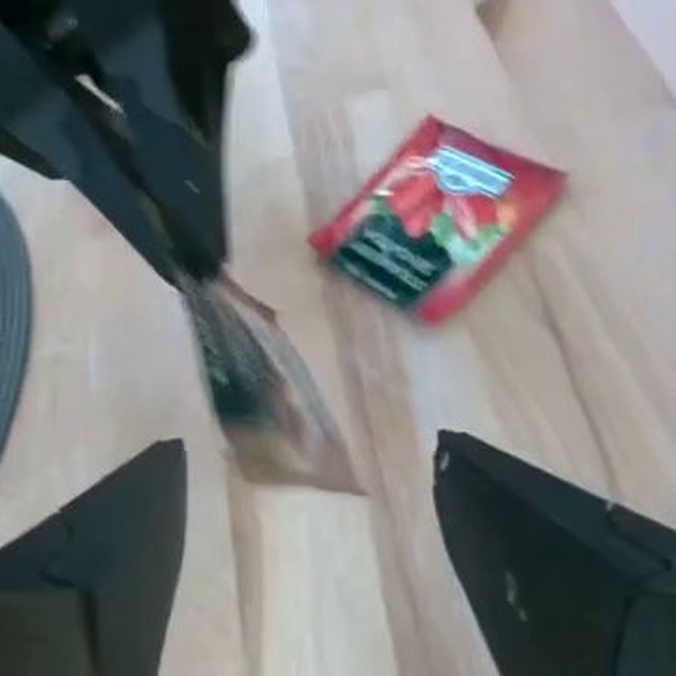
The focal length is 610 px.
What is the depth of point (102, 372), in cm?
26.6
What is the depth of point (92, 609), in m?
0.061
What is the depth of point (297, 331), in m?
0.237
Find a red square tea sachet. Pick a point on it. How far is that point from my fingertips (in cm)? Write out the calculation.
Where the fingertips would meet: at (305, 451), depth: about 11.0 cm
Red square tea sachet: at (442, 213), depth: about 23.0 cm
Ahead = object depth - fingertip depth = 23.0 - 11.0 = 12.0 cm
Right of the fingertips: about 6.3 cm
Down from the fingertips: about -6.9 cm
Distance = sqrt(ahead^2 + right^2 + down^2) = sqrt(12.0^2 + 6.3^2 + (-6.9)^2) = 15.2 cm
